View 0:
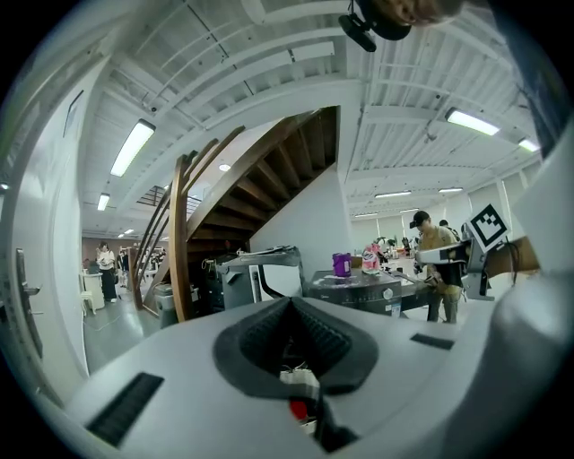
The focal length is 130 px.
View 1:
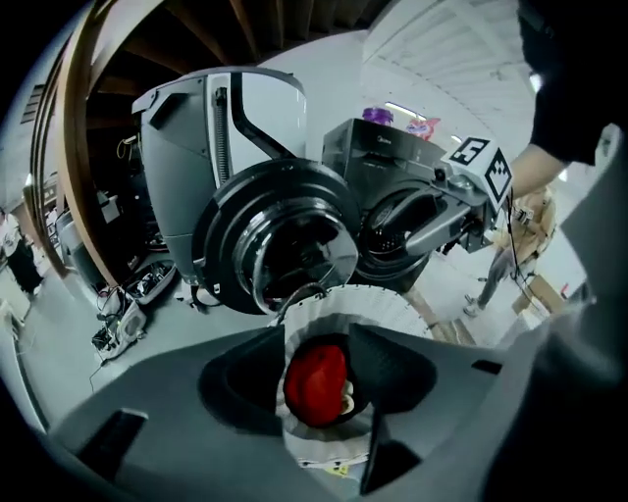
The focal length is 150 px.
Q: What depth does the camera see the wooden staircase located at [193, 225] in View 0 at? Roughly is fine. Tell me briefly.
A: About 1.3 meters from the camera.
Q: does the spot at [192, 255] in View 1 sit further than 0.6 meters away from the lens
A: nope
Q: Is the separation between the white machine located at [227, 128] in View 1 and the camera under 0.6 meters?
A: yep
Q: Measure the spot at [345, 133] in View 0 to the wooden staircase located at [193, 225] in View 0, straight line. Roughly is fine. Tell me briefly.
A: roughly 2.0 meters
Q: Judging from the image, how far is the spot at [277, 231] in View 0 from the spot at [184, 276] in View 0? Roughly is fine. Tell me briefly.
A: approx 1.5 meters
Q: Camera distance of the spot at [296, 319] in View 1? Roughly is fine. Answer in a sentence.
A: It's 0.4 meters away.
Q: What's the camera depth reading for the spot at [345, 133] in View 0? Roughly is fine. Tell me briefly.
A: 1.3 meters.
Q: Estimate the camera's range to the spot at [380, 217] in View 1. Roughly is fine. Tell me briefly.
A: 0.5 meters or so.
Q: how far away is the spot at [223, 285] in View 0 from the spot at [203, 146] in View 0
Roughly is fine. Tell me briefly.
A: Just about 1.5 meters.
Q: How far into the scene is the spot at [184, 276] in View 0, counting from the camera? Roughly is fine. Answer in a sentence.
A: The depth is 1.2 meters.
